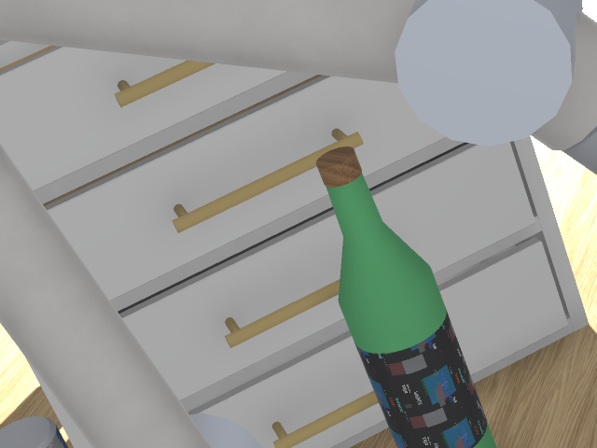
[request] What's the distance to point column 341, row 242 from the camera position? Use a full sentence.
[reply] Point column 341, row 242 is at a depth of 43.5 inches.
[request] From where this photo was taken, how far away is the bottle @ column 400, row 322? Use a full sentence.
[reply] In camera coordinates, the bottle @ column 400, row 322 has a depth of 39.4 inches.
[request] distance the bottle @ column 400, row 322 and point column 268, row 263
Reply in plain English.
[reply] Straight-line distance, the bottle @ column 400, row 322 to point column 268, row 263: 5.6 inches.
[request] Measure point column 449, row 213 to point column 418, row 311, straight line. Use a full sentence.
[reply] In the real scene, point column 449, row 213 and point column 418, row 311 are separated by 5.9 inches, point to point.
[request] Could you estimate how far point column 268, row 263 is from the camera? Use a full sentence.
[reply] The camera sees point column 268, row 263 at a depth of 42.9 inches.
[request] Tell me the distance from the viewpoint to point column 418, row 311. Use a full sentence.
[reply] Seen from the camera, point column 418, row 311 lies at a depth of 39.5 inches.
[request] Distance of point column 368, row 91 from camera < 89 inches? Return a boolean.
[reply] true
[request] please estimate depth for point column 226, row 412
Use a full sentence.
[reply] The camera is separated from point column 226, row 412 by 44.3 inches.
